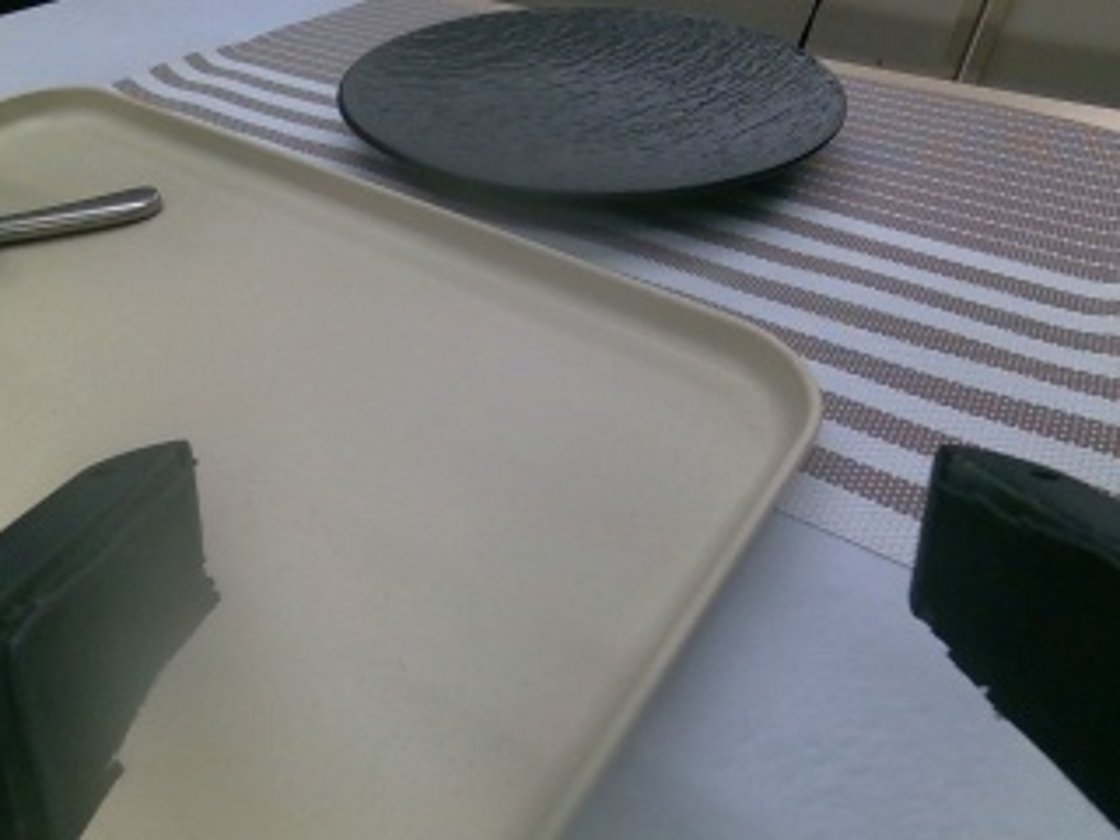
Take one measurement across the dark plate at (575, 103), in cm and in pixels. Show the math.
Real size ≈ 21.1 cm
Edges: (341, 103), (845, 103)
Apparent size = 845 − 341 = 504 px
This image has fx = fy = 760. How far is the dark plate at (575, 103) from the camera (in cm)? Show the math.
Distance = focal length × real size ÷ apparent size = 760 × 21.1 ÷ 504 = 31.8 cm
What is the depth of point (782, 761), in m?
0.14
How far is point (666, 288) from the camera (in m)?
0.25
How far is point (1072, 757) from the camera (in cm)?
7.7
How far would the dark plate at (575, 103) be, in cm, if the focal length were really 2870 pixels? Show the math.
Distance = focal length × real size ÷ apparent size = 2870 × 21.1 ÷ 504 = 120.2 cm
